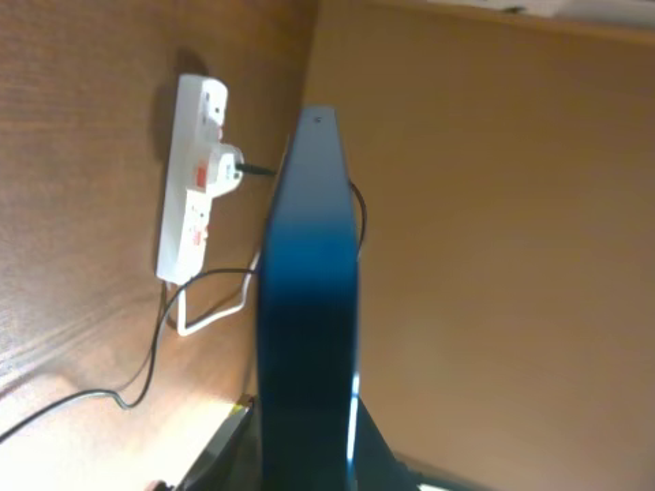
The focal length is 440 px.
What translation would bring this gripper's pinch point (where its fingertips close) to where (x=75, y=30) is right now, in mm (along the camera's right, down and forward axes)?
(-159, -172, 184)

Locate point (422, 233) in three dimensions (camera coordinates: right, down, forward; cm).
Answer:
(16.2, -2.0, 76.4)

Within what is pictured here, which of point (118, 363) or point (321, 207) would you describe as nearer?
point (321, 207)

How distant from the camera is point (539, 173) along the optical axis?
70.1 centimetres

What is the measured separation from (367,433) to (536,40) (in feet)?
2.477

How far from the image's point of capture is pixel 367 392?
851mm

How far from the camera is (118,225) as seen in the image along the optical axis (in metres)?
0.372

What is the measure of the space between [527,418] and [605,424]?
0.402ft

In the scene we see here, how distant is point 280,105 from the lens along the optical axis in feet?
2.245

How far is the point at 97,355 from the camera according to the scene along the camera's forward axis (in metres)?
0.388

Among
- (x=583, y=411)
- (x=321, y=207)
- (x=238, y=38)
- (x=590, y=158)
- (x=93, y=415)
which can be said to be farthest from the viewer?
(x=583, y=411)

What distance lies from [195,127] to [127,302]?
17.7 cm

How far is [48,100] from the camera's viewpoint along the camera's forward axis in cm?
27.3

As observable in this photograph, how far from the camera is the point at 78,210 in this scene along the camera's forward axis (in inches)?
12.66

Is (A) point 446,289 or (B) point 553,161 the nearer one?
(B) point 553,161

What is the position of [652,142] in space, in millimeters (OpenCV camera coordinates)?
(481, -152, 657)

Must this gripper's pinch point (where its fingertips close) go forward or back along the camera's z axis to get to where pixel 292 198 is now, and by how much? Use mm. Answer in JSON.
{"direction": "back", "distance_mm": 22}

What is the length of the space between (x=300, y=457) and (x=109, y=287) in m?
0.369

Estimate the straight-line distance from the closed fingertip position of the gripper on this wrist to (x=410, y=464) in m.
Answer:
0.881

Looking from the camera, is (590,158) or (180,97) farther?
(590,158)

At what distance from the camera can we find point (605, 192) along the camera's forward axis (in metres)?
0.684

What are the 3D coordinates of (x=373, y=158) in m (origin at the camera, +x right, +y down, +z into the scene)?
(0.078, -0.148, 0.761)

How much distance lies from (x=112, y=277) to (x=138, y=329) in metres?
0.087

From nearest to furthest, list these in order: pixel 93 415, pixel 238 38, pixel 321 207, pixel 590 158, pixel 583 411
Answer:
pixel 321 207
pixel 93 415
pixel 238 38
pixel 590 158
pixel 583 411

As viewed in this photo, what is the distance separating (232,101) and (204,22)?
11.3 centimetres

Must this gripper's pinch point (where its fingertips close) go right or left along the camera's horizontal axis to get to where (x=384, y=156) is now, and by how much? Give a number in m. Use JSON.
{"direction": "right", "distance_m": 0.099}

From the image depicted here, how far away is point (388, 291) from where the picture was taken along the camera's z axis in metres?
0.799
